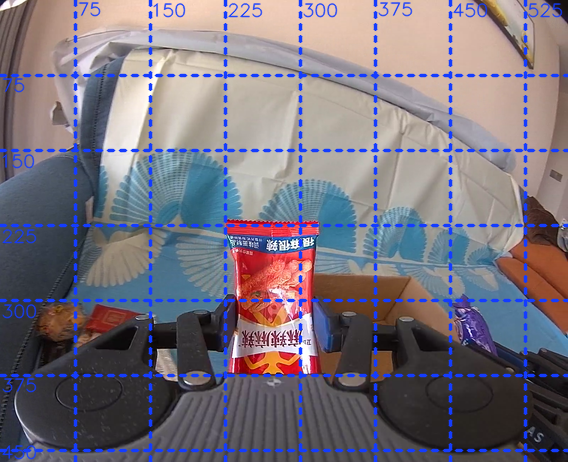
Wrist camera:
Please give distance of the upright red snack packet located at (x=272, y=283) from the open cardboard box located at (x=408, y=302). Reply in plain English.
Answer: 0.352 m
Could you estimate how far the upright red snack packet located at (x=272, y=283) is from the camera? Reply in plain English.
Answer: Estimated at 0.151 m.
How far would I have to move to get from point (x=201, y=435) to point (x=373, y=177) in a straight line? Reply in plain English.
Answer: Looks like 0.675 m.
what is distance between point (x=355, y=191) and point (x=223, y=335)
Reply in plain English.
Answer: Close to 0.583 m.
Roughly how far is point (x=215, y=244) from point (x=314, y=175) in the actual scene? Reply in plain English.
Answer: I get 0.264 m.
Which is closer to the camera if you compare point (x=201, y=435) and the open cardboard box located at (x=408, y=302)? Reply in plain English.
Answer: That's point (x=201, y=435).
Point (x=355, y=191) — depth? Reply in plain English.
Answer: That's 0.621 m.
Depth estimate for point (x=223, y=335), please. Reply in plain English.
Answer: 0.101 m.
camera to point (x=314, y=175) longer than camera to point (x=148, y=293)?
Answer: yep
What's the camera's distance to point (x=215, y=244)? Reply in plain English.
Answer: The camera is 0.523 m from point (x=215, y=244).
